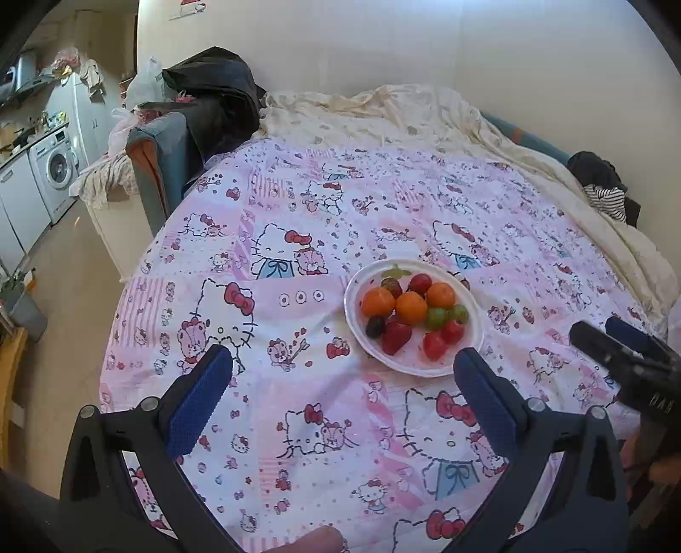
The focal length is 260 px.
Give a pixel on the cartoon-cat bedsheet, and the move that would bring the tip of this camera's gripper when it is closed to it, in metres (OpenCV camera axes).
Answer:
(298, 238), offset (-0.071, -0.091, 0.292)

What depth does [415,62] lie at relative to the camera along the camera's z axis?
4.055 ft

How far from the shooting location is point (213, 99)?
2.428 feet

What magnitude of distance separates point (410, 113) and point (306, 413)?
1.451m

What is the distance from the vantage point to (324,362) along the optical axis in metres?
0.279

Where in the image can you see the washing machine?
(58, 168)

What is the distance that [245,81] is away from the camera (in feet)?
2.980

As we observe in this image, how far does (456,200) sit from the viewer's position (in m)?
0.585

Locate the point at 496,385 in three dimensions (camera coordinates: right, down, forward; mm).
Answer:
(53, 39, 73)

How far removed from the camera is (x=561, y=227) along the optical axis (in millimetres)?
591

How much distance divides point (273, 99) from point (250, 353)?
1.412 m

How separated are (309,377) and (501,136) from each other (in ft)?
4.585

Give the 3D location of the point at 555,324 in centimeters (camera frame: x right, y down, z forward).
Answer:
(35.8, 8.7, 32.6)

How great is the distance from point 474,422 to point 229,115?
4.026ft

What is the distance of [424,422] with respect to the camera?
0.241m

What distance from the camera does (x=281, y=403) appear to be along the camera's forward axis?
0.227 metres

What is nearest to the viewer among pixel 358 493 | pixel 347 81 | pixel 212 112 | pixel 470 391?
pixel 470 391

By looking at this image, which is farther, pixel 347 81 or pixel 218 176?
pixel 347 81

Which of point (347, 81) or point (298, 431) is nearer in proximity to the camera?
point (298, 431)
